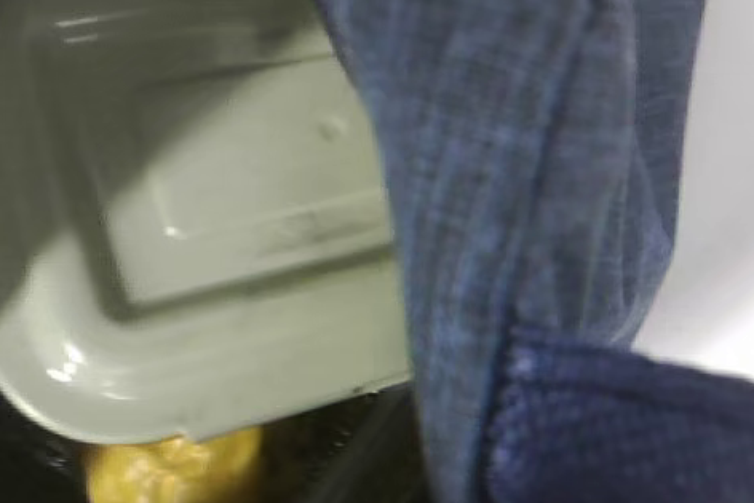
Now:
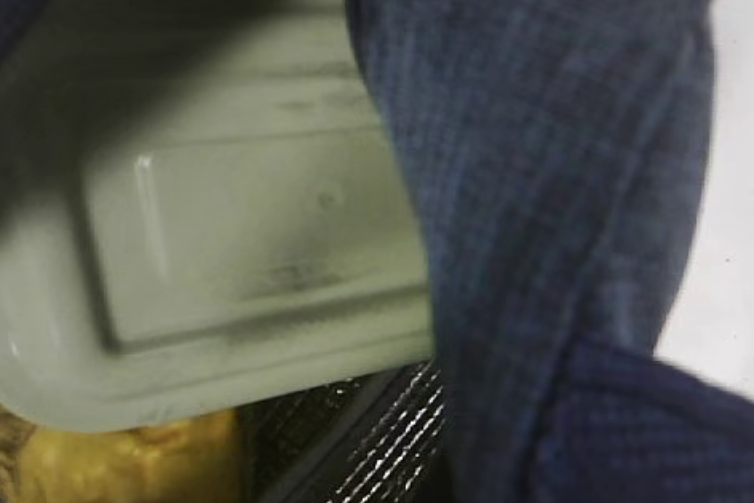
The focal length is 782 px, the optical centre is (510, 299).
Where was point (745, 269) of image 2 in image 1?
out of view
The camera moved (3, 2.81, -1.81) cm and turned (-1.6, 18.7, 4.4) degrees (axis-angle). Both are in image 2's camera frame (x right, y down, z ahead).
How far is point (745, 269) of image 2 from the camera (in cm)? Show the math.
Same point in image 1: out of view, so can't triangulate
Estimated depth: about 27.0 cm
